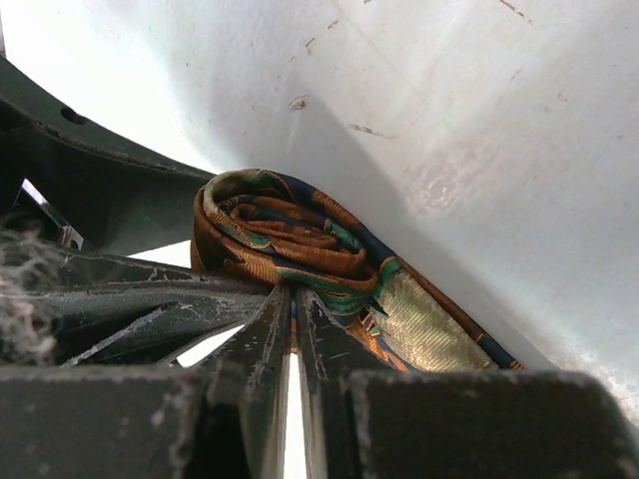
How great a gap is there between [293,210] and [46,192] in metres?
0.09

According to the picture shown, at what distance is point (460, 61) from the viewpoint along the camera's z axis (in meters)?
0.11

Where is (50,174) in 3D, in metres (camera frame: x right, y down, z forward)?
(-0.096, -0.023, 0.147)

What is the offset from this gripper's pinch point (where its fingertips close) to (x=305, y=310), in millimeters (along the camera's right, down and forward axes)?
(6, 2, -29)

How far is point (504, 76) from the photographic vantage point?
0.350 ft

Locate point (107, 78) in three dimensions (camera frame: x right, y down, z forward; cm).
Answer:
(-13.2, -10.1, 25.9)

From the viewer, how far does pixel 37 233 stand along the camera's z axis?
6.01 inches

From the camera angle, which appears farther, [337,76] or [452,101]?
[337,76]

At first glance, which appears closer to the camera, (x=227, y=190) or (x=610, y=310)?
(x=610, y=310)

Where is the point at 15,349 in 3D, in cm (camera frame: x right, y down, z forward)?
(-8.7, 3.2, 11.7)

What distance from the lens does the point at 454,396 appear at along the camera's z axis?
33 mm

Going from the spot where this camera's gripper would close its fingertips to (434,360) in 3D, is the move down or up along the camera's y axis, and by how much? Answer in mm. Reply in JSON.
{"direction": "down", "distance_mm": 20}

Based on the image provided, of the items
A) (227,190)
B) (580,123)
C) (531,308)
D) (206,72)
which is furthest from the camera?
(206,72)

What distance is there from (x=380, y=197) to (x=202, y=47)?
0.354 feet

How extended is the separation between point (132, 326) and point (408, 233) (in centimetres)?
9.2

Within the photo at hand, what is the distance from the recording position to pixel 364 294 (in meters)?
0.14

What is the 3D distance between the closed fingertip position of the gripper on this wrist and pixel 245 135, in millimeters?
75

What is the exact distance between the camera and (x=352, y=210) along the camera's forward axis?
155 millimetres

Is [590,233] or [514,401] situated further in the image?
[590,233]

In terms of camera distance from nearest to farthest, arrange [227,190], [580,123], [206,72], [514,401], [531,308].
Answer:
1. [514,401]
2. [580,123]
3. [531,308]
4. [227,190]
5. [206,72]

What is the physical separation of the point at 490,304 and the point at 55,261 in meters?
0.12

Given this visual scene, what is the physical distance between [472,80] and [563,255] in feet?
0.16

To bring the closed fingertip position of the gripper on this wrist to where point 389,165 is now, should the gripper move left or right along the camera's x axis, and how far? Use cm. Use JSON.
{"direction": "right", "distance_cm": 3.2}

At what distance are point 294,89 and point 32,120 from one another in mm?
88

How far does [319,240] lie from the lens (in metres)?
0.15

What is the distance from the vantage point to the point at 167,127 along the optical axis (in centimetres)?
22.6

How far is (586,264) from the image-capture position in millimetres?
108
